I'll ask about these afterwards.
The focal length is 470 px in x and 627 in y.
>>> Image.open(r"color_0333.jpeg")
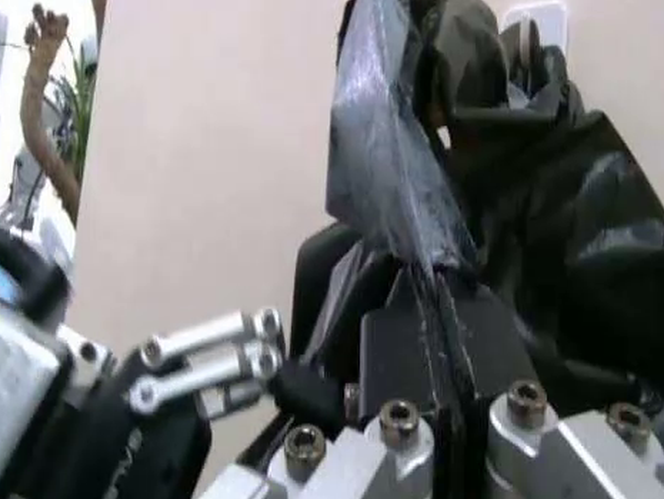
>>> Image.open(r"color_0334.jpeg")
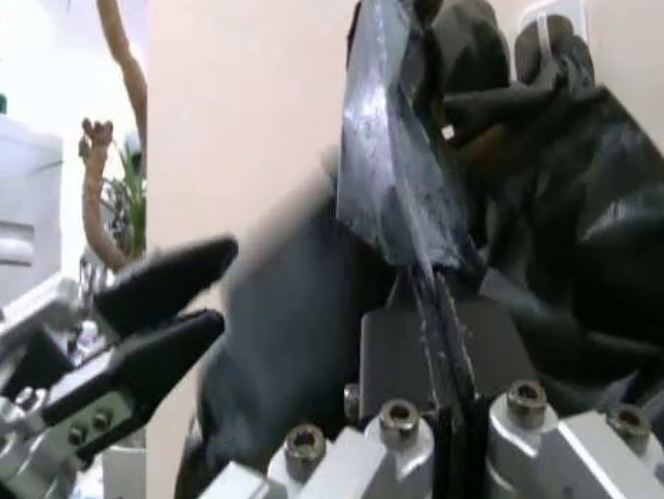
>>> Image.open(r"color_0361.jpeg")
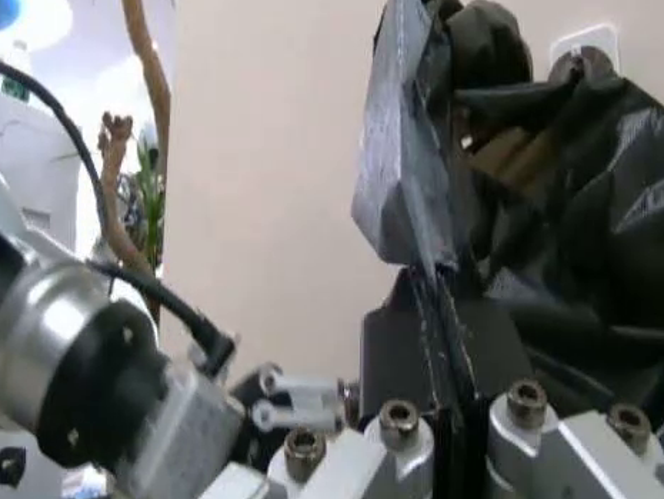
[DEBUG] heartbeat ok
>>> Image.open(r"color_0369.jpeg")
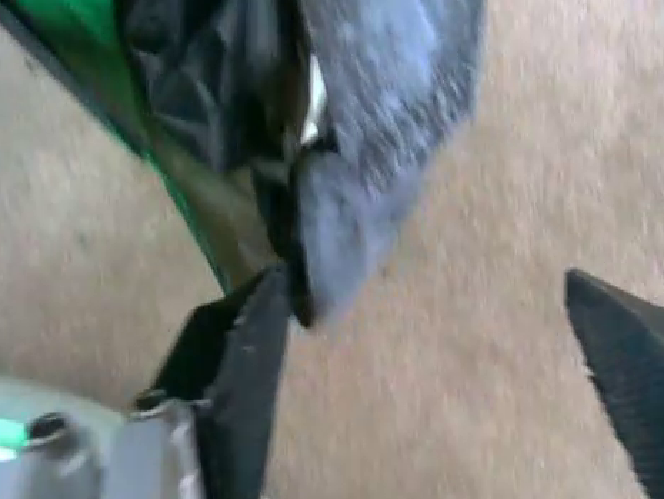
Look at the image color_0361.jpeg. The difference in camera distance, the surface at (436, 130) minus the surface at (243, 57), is -48.6 centimetres.
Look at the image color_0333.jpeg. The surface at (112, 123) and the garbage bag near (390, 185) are 58.2 centimetres apart.
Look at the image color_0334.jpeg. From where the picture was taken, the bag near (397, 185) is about 12.5 centimetres away.
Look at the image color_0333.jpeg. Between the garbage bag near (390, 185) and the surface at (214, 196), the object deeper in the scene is the surface at (214, 196).
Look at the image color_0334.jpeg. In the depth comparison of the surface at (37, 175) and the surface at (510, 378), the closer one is the surface at (510, 378).
